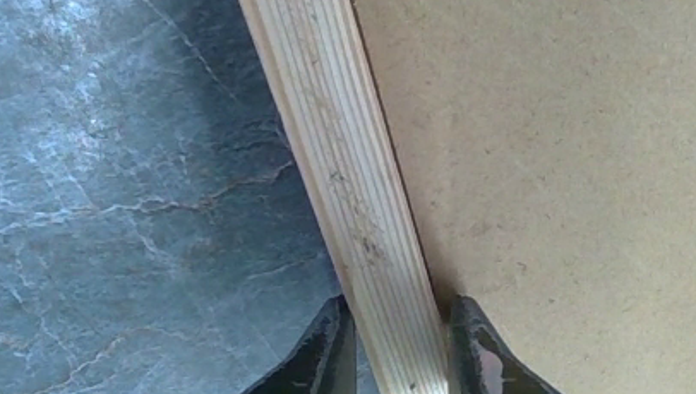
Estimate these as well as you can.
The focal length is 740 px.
[INFO] estimated depth of pixel column 595, row 364: 0.17 m.
[INFO] pixel column 371, row 117 → pixel column 170, row 206 length: 0.04 m.
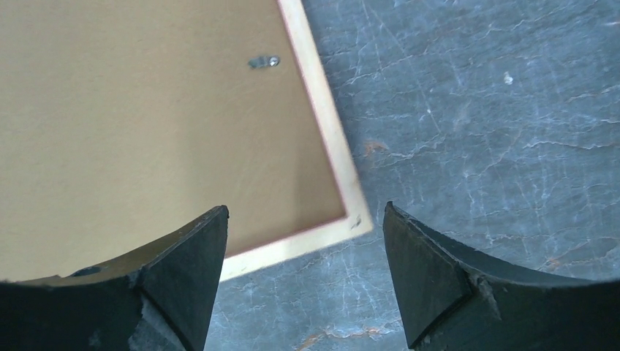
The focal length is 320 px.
[INFO] estimated depth of pixel column 595, row 257: 0.26 m.
[INFO] pixel column 387, row 17 → pixel column 195, row 181 length: 0.20 m.
